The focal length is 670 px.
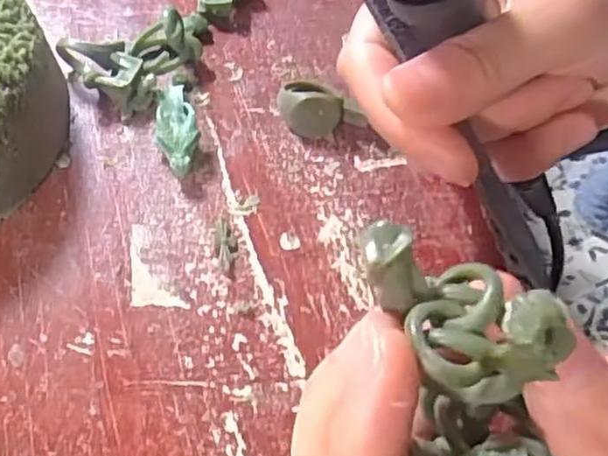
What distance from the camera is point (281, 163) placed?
0.249 metres

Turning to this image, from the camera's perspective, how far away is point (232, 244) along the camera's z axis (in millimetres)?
230

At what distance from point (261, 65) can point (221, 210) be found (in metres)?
0.070

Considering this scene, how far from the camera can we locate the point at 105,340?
0.208m

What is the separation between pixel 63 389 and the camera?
19.9cm

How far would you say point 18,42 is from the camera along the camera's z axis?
203 mm

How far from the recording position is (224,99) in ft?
0.844

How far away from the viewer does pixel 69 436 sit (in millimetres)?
194

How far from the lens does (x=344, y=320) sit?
8.86 inches

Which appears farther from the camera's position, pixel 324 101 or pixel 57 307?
pixel 324 101

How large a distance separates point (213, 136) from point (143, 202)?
38mm

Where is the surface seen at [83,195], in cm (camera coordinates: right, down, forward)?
(-7.8, -1.1, 22.9)

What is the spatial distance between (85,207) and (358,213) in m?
0.096

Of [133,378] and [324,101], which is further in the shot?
[324,101]

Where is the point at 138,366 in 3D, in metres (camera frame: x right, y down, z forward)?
(-0.051, 0.042, 0.207)

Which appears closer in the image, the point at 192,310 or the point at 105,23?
the point at 192,310

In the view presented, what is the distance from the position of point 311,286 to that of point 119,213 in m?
0.070

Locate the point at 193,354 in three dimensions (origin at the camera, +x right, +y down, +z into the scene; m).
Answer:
(-0.035, 0.039, 0.212)

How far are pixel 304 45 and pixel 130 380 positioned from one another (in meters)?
0.151

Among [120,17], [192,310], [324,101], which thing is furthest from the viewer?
[120,17]

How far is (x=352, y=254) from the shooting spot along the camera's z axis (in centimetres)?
23.6

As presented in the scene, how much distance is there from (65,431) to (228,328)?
2.25 inches

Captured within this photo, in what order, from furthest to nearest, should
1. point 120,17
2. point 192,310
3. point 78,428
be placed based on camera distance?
point 120,17
point 192,310
point 78,428
